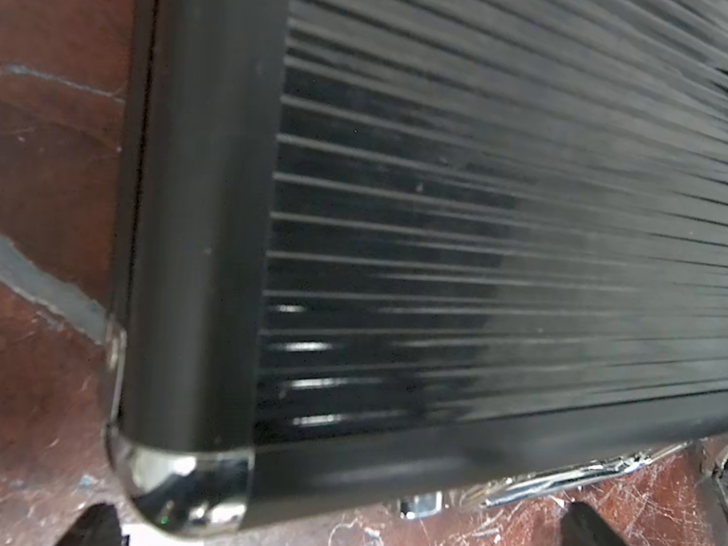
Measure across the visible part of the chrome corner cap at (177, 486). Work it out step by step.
True size ≈ 1.7 cm
Edges: (119, 476), (247, 498)
Size in pixels = √((247 − 119)² + (498 − 476)²) = 130 px
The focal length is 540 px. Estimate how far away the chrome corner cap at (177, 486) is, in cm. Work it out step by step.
Depth = focal length × true size ÷ size in pixels = 540 × 1.7 ÷ 130 = 7.1 cm
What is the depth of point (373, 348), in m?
0.082
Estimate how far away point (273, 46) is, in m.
0.075
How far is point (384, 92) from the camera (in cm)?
8.7
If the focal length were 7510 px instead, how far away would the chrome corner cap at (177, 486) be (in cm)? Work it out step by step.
Depth = focal length × true size ÷ size in pixels = 7510 × 1.7 ÷ 130 = 98.2 cm
